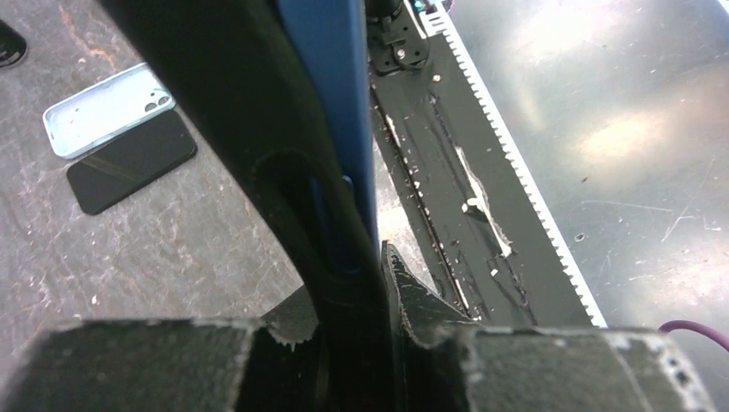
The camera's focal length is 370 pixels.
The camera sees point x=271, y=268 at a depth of 40.5 centimetres.
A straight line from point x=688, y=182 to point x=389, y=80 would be 36.4 centimetres long.
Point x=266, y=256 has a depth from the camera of 40.8 centimetres.
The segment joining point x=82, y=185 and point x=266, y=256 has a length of 23.6 centimetres.
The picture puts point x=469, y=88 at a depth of 45.4 centimetres.
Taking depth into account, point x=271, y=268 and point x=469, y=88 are 31.6 centimetres apart.
